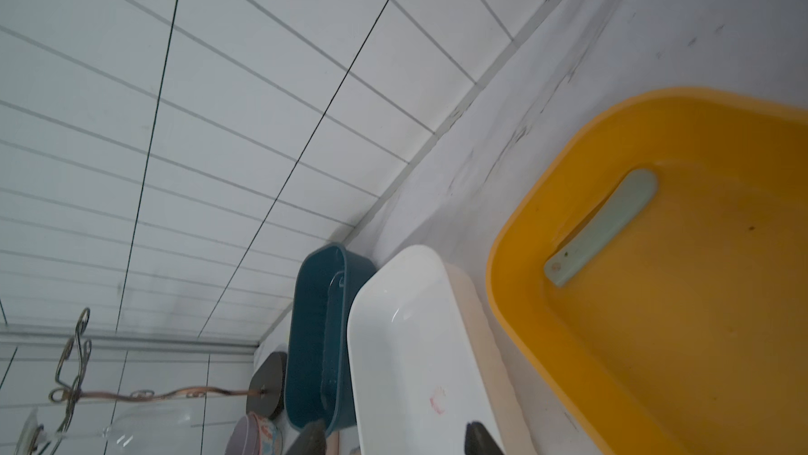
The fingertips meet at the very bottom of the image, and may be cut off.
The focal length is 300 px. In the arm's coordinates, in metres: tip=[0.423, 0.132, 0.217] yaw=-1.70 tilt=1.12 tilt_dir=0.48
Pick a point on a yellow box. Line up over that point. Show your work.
Yellow box: at (511, 295)
Spot straight below the gripper: (569, 419)
Gap right in the picture: about -0.032 m
Gap up in the picture: about 0.077 m
Picture right, in the arm's axes = (cos(yaw), sin(yaw)) = (cos(-1.70), sin(-1.70)) = (-0.129, -0.992)
Picture up, in the arm's axes = (-sin(yaw), cos(yaw)) = (0.992, -0.129)
Move = gap right * picture right + gap up * picture up = -0.032 * (-0.129, -0.992) + 0.077 * (0.992, -0.129) = (0.081, 0.022) m
New position = tip + move = (0.423, 0.132) + (0.081, 0.022) = (0.504, 0.154) m
Length of the move = sqrt(0.081^2 + 0.022^2) = 0.084 m
Lined up before moving (within 0.02 m)? 0.084 >= 0.02, so no
